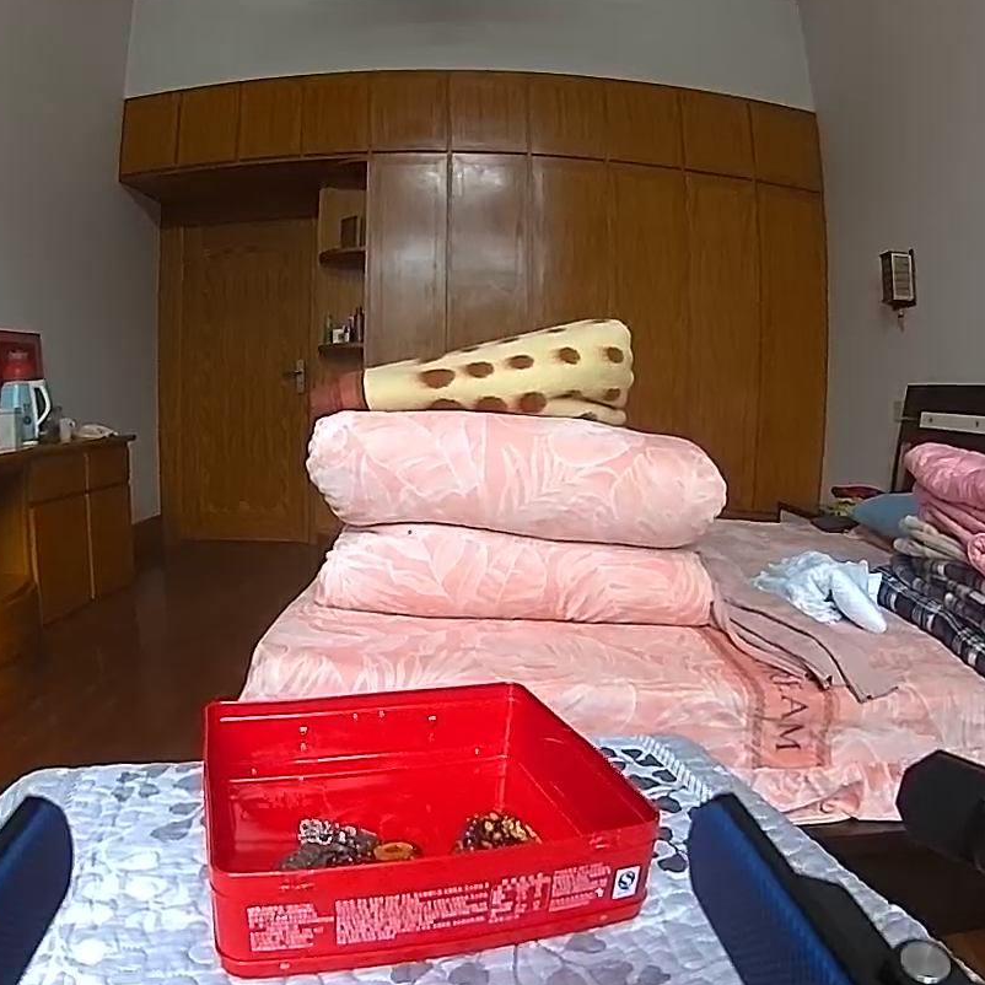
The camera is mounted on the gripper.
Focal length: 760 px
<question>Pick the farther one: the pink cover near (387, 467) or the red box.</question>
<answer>Between the pink cover near (387, 467) and the red box, the one lying at greater depth is the pink cover.</answer>
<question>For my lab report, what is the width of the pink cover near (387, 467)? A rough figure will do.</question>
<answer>Measured across, the pink cover near (387, 467) comes to 178 mm.</answer>
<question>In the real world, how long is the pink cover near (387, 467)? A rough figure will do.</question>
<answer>Measured end to end, the pink cover near (387, 467) is approximately 650 mm.</answer>
